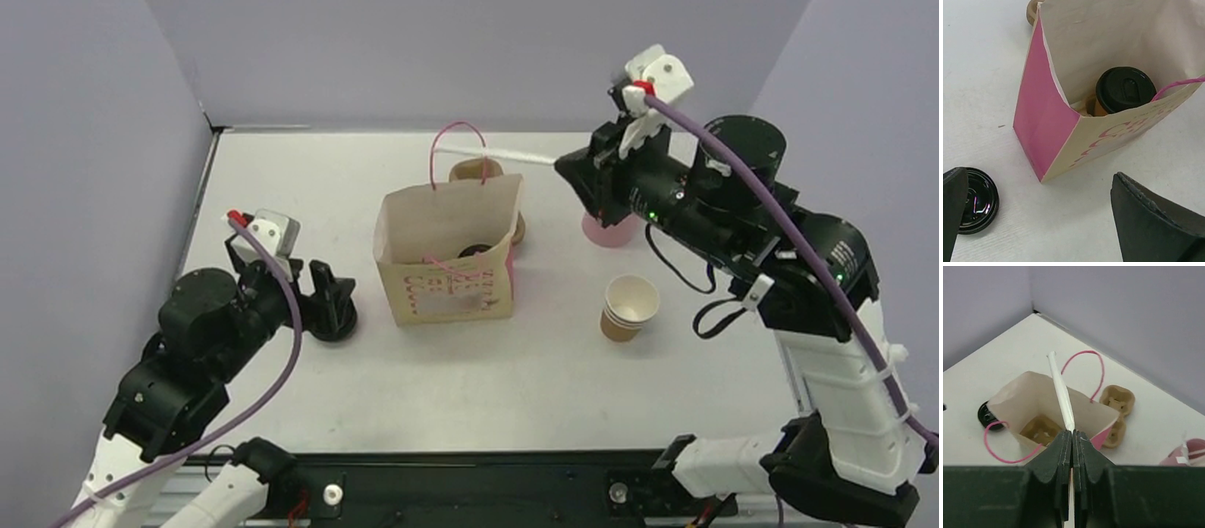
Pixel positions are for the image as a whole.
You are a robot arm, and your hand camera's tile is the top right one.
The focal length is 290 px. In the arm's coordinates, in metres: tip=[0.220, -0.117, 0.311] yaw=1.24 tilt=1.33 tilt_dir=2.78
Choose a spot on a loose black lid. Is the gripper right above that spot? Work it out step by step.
Loose black lid: pixel (975, 200)
Going straight down, the gripper lands at: (1023, 242)
Error right in the image ≈ -0.072 m
Error up in the image ≈ 0.052 m
Image right, in the arm's axes = (cos(yaw), sin(yaw)) = (cos(1.24), sin(1.24)) = (0.325, 0.946)
Image up, in the arm's axes = (-sin(yaw), cos(yaw)) = (-0.946, 0.325)
Move = error right · image right + error up · image up = -0.072 · (0.325, 0.946) + 0.052 · (-0.946, 0.325) = (-0.073, -0.051) m
Goal = tip + move = (0.220, -0.117) + (-0.073, -0.051) = (0.147, -0.168) m
Distance to move = √((-0.073)² + (-0.051)²) = 0.089 m
Lined up (within 0.02 m)? 0.089 ≥ 0.02, so no
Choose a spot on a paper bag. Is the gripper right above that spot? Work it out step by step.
Paper bag: pixel (1137, 31)
Going straight down, the gripper lands at: (1023, 242)
Error right in the image ≈ 0.139 m
Error up in the image ≈ 0.258 m
Image right, in the arm's axes = (cos(yaw), sin(yaw)) = (cos(1.24), sin(1.24)) = (0.325, 0.946)
Image up, in the arm's axes = (-sin(yaw), cos(yaw)) = (-0.946, 0.325)
Move = error right · image right + error up · image up = 0.139 · (0.325, 0.946) + 0.258 · (-0.946, 0.325) = (-0.199, 0.215) m
Goal = tip + move = (0.220, -0.117) + (-0.199, 0.215) = (0.021, 0.098) m
Distance to move = √((-0.199)² + 0.215²) = 0.293 m
Lined up (within 0.02 m)? 0.293 ≥ 0.02, so no
